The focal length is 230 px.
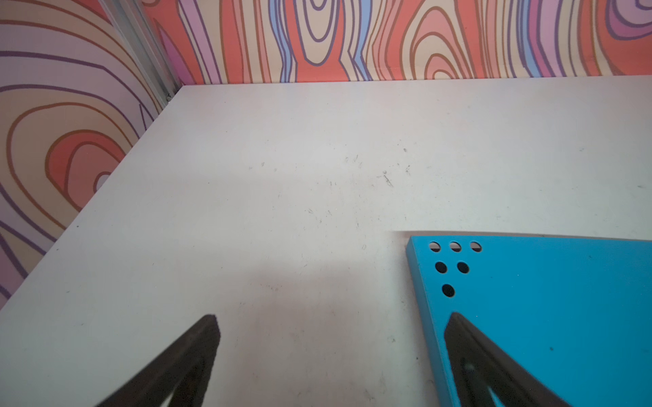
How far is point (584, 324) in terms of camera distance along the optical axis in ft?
0.447

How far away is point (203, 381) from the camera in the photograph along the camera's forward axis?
8.5cm

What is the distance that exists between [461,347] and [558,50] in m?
0.519

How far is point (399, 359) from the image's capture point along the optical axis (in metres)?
0.144

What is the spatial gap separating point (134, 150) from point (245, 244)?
21.3 centimetres

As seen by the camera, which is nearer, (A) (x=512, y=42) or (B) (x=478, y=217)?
(B) (x=478, y=217)

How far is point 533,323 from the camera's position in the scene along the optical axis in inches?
5.41

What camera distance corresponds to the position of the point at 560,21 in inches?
13.65

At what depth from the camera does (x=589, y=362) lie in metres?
0.125

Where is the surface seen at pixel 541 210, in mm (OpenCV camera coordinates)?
(196, 9, 209)

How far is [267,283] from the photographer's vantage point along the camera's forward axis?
17.7 cm

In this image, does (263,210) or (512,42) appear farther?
(512,42)

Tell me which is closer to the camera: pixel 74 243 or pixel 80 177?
pixel 74 243

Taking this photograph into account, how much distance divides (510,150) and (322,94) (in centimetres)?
25.7

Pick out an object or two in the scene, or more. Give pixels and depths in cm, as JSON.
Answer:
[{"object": "folder", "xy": [547, 300], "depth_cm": 14.5}]

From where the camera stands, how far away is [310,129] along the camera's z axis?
11.75 inches

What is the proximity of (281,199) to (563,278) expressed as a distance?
22.3 centimetres

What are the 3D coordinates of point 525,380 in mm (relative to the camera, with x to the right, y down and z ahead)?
(54, 46, 62)
